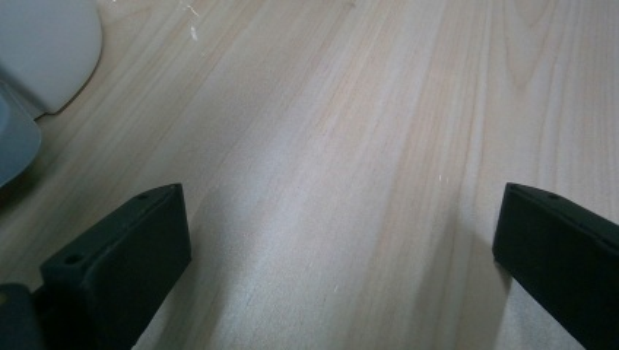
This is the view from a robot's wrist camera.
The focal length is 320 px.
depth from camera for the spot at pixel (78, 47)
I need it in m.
I'd estimate 0.116 metres.
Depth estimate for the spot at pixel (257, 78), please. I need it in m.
Looks like 0.130 metres.
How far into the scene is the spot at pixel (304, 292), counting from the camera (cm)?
It's roughly 9.3 centimetres from the lens.
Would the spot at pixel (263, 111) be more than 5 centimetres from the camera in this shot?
Yes
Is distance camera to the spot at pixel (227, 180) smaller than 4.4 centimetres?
No
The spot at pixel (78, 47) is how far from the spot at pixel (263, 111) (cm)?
Around 7.2 centimetres.
